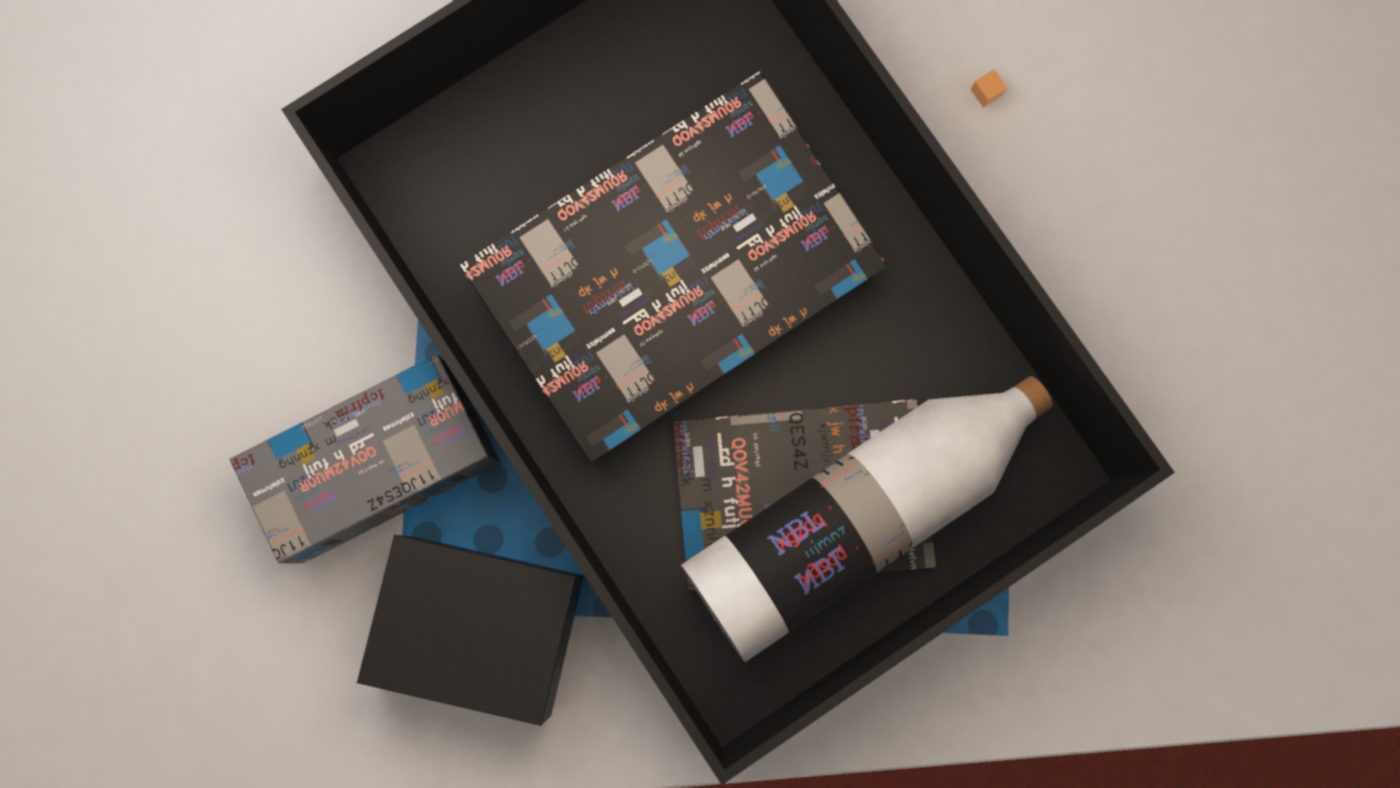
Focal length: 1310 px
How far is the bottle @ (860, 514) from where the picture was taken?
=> About 97.4cm
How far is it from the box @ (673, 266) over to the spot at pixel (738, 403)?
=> About 13.2cm
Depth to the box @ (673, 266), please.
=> About 103.3cm
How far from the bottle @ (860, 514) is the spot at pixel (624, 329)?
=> About 23.3cm
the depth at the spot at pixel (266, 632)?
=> About 106.6cm
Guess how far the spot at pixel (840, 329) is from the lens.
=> About 109.4cm
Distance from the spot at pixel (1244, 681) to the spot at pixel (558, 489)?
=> About 57.7cm
